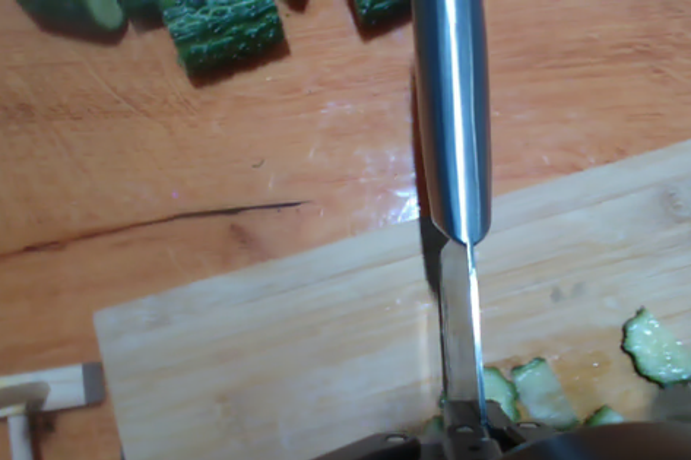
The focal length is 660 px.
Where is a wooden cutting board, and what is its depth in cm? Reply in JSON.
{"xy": [270, 362], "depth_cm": 30.6}
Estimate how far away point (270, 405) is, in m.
0.303
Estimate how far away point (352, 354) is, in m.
0.303
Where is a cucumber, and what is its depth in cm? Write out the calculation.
Position in the image: (666, 364)
Endpoints: (625, 323), (684, 382)
Apparent size = sqrt((684 - 625)^2 + (382 - 323)^2) = 83 px
Actual size ≈ 3.4 cm
Distance from the camera = focal length * actual size / apparent size = 660 * 3.4 / 83 = 27.0 cm
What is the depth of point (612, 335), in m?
0.294
